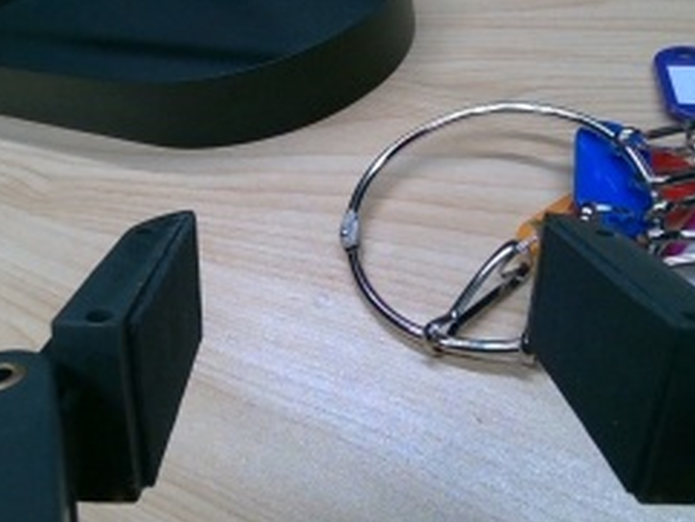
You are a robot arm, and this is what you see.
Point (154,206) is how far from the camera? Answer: Approx. 21.6cm
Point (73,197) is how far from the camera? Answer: Approx. 22.7cm
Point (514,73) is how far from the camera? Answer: Approx. 23.8cm
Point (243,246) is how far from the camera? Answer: Approx. 19.6cm
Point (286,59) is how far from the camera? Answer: Approx. 21.2cm
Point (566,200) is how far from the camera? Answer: Approx. 18.2cm
